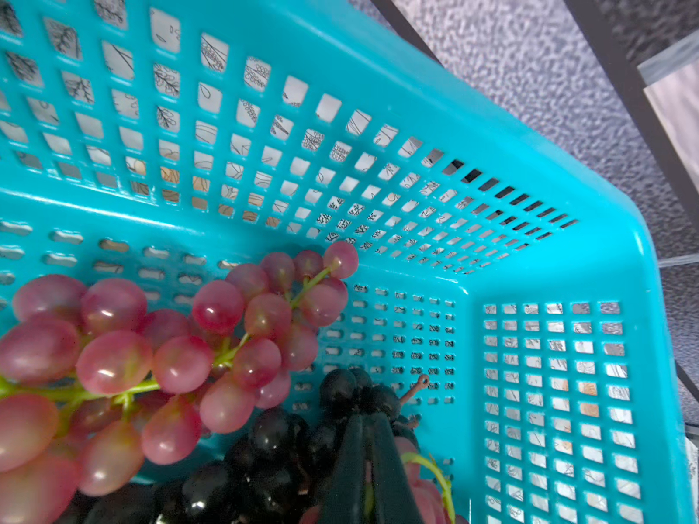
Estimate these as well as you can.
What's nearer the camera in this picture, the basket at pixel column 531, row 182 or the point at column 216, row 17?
The point at column 216, row 17.
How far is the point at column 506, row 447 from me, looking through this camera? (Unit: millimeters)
Approximately 194 mm.
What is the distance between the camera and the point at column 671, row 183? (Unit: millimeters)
Approximately 219 mm.
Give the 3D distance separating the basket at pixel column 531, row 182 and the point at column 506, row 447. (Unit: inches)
Approximately 6.6 in.
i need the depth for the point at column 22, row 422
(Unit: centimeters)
Approximately 8.5 cm.
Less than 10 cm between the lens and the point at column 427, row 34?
No.
